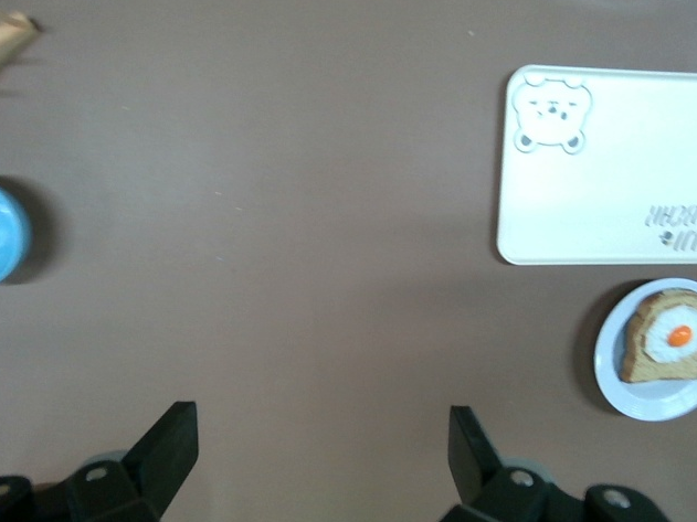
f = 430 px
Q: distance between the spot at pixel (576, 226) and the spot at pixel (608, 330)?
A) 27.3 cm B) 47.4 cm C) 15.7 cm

C

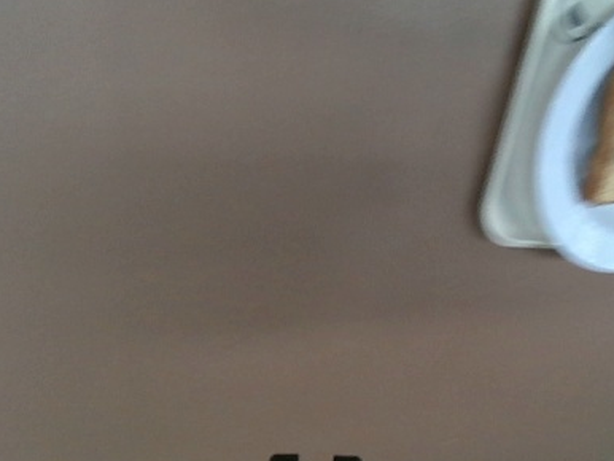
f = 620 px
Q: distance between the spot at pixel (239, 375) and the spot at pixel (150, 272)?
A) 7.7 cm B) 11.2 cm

B

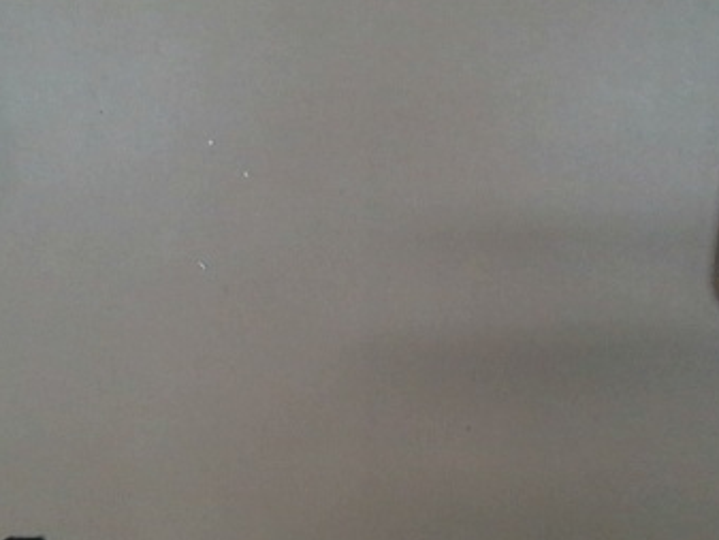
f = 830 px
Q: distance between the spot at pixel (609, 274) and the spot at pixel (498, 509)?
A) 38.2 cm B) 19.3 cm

B

